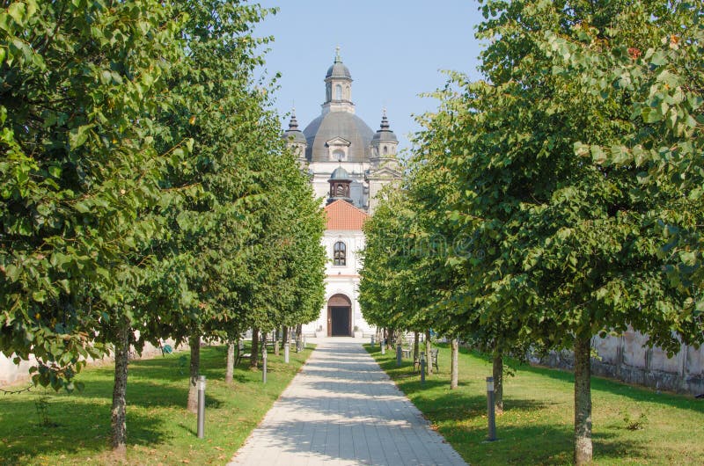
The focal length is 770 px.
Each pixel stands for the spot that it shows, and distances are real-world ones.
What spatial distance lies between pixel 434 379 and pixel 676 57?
894 inches

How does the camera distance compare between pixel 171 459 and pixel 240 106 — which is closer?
pixel 171 459

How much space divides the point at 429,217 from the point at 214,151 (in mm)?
6325

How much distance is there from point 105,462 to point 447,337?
29.5 ft

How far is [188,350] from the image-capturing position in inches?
1726

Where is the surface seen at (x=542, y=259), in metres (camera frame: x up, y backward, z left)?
(-0.31, -8.91, -2.19)

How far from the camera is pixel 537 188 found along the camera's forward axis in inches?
385

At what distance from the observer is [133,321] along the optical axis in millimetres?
10562

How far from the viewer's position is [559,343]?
9922 mm

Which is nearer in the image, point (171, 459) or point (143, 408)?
point (171, 459)

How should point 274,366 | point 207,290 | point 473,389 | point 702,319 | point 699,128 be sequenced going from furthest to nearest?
point 274,366
point 473,389
point 207,290
point 702,319
point 699,128

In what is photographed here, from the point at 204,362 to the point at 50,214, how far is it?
94.4 ft

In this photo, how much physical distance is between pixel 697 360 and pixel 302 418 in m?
9.82

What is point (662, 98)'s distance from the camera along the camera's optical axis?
4.59 meters

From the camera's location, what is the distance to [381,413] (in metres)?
18.9

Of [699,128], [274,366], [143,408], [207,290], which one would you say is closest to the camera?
[699,128]

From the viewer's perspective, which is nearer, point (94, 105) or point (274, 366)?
point (94, 105)

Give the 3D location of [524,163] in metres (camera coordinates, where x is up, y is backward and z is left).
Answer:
(0.88, -9.81, -2.19)

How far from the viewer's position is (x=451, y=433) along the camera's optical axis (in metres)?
14.9

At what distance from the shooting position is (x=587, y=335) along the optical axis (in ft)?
30.8

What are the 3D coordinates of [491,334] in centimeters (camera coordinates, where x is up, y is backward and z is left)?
(-182, -1384, -250)

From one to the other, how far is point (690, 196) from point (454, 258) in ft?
14.1

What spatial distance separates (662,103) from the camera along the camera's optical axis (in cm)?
457
